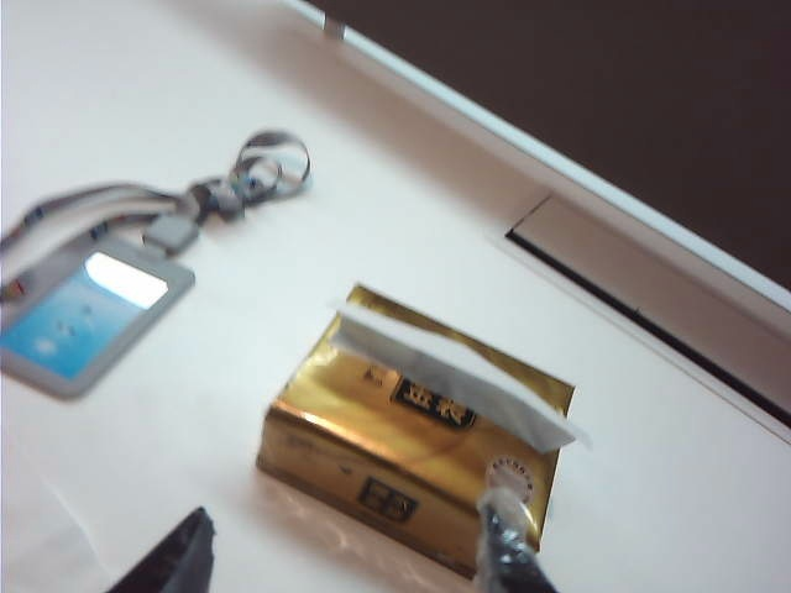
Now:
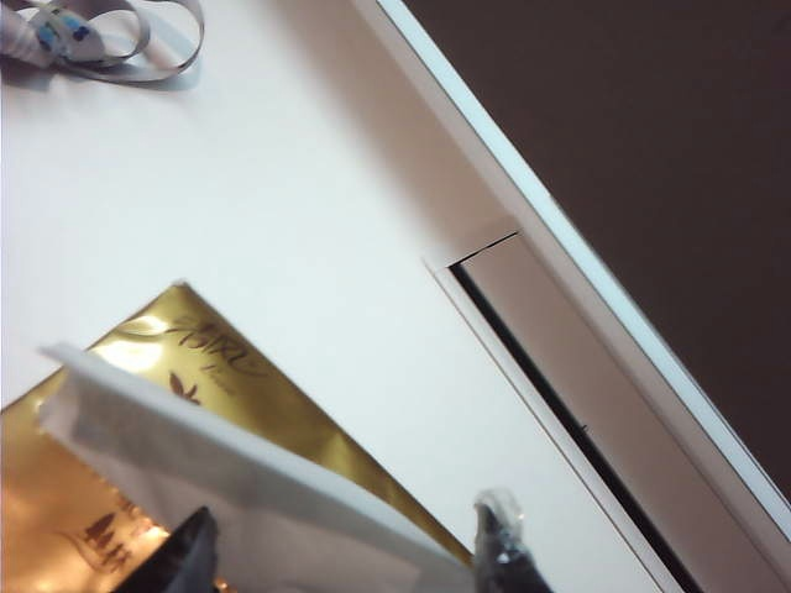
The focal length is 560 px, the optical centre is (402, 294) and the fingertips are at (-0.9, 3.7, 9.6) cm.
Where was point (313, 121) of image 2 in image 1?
[386, 177]
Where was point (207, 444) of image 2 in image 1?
[398, 344]
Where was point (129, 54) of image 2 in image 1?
[275, 183]
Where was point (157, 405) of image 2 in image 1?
[375, 327]
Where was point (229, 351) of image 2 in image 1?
[389, 306]
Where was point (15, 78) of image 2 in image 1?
[228, 220]
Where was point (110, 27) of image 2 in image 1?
[259, 172]
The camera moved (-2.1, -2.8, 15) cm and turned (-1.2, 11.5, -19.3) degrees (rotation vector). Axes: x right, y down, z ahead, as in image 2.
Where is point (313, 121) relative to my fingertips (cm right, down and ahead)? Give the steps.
Same point in image 1: (386, 177)
Lens distortion: small, but the point shifts too little to triangulate reliably
Estimated depth ≈ 32.3 cm
Right of the camera = (x − centre x) × depth / focal length = (313 − 402) × 32.3 / 560 = -5.1 cm
Down from the camera = (y − centre y) × depth / focal length = (121 − 294) × 32.3 / 560 = -10.0 cm
Offset = (right, down, depth) − fingertips = (-5.1, -10.0, 32.3) − (-0.9, 3.7, 9.6) = (-4.2, -13.7, 22.7) cm
If I closed now, would that point be between the fingertips? no
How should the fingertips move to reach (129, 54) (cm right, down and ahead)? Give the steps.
Same point in image 1: (275, 183)
Lens distortion: small
Corrected for the turn = (275, 183) rotated by (1.2, -11.5, 19.3) degrees = (201, 106)
Parallax in x = 201 − 129 = 72 px
Pixels from centre = 201 − 402 = -201 px
Depth = (focal length × move right − pixels from centre × move ahead) / parallax = (560 × (-2.1) − (-201) × 15) / 72 = (-1176 − (-3015)) / 72 = 1839 / 72 = 25.5 cm
Right of the camera = (x − centre x) × depth / focal length = (129 − 402) × 25.5 / 560 = -12.4 cm
Down from the camera = (y − centre y) × depth / focal length = (54 − 294) × 25.5 / 560 = -10.9 cm
Offset = (right, down, depth) − fingertips = (-12.4, -10.9, 25.5) − (-0.9, 3.7, 9.6) = (-11.5, -14.6, 15.9) cm
If I closed now, would that point be between the fingertips? no
